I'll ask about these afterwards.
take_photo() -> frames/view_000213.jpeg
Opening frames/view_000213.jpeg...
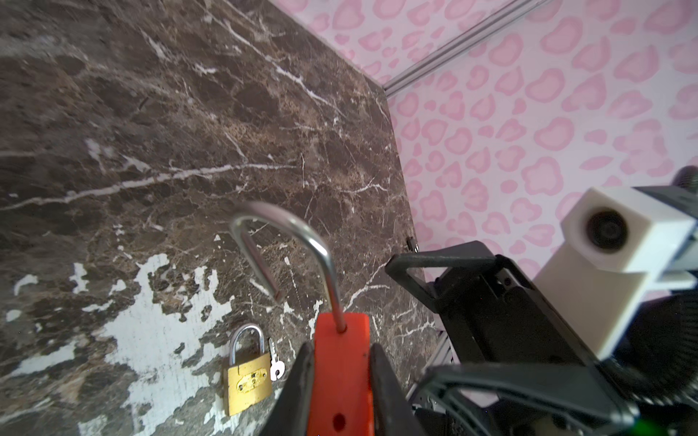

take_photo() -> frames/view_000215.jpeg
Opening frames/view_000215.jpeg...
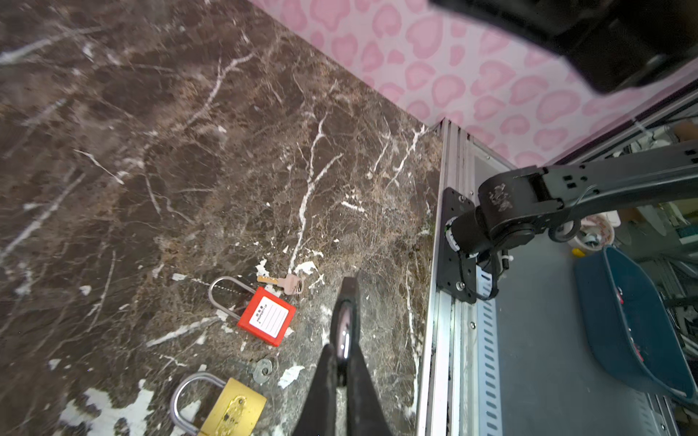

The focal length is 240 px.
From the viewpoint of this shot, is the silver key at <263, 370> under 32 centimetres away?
Yes
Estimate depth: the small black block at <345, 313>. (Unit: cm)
10.3 centimetres or so.
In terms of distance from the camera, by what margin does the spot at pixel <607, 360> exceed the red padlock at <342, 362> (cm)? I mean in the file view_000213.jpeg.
Something like 5.0 centimetres.
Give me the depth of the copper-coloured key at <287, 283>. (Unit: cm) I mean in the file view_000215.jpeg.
The camera is 28.1 centimetres from the copper-coloured key at <287, 283>.
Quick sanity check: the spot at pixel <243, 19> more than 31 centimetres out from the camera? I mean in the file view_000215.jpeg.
Yes
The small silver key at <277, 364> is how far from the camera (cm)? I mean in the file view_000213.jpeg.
Looks like 28.7 centimetres.
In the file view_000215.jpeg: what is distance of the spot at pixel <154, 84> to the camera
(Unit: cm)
About 32.1 centimetres.
